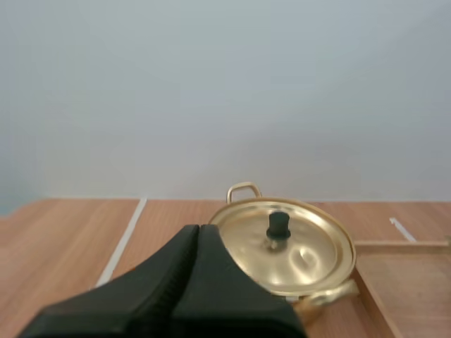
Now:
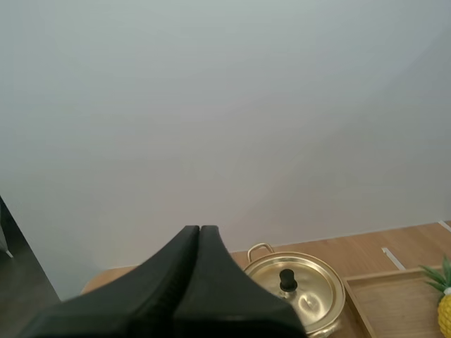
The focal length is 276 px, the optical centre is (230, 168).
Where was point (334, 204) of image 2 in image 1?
[342, 158]
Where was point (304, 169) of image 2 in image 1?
[315, 104]
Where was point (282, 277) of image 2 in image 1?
[271, 222]
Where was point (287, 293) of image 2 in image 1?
[274, 243]
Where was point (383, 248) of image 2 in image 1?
[391, 219]
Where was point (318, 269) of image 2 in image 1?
[320, 223]
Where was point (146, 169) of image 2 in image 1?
[113, 68]
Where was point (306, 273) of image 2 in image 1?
[303, 225]
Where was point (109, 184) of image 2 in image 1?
[61, 80]
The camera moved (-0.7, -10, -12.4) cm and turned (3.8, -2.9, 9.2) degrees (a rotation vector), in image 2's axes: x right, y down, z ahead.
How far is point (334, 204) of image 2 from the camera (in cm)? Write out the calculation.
Same point in image 1: (342, 158)
Lens distortion: small
Without the rotation = (342, 158) rotated by (-3.8, 2.9, -9.2) degrees = (357, 157)
Parallax in y = 157 − 204 = -47 px
Pixels from centre = 157 − 168 = -11 px
Depth = (focal length × move down − pixels from centre × move ahead) ÷ parallax = (276 × (-10) − (-11) × (-12.4)) ÷ (-47) = (-2760 − 136.4) ÷ (-47) = -2896.4 ÷ (-47) = 61.6 cm
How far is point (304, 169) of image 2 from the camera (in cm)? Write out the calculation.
Same point in image 1: (315, 104)
Lens distortion: small
Without the rotation = (315, 104) rotated by (-3.8, 2.9, -9.2) degrees = (319, 108)
Parallax in y = 108 − 169 = -61 px
Pixels from centre = 108 − 168 = -60 px
Depth = (focal length × move down − pixels from centre × move ahead) ÷ parallax = (276 × (-10) − (-60) × (-12.4)) ÷ (-61) = (-2760 − 744) ÷ (-61) = -3504 ÷ (-61) = 57.4 cm
